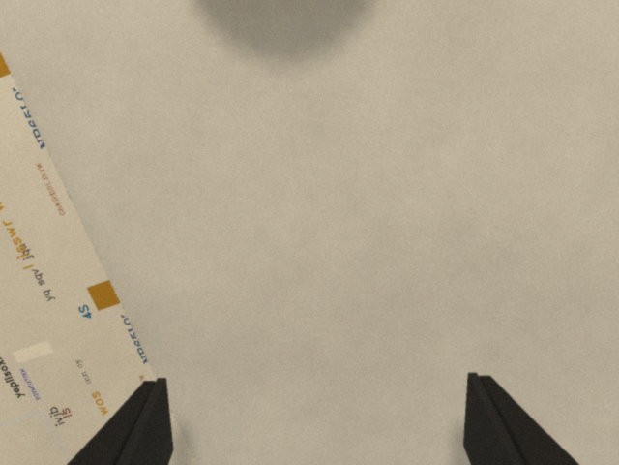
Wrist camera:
To bring the jaws onto the surface at x=605, y=105 vertically in the wrist view, the gripper should travel 2.3 inches up.
Projected onto the approach axis, the distance from the fingertips to the surface at x=605, y=105 comes to 0.7 inches.
For a straight-on approach to the surface at x=613, y=290, shift the end effector 2.6 inches to the right and 0.8 inches up.
From where the picture was taken, the surface at x=508, y=320 is about 5.3 inches away.
Measured against the claw, the surface at x=508, y=320 lies right.
The left/right gap between the gripper fingers and the surface at x=605, y=105 measures 2.3 inches to the right.
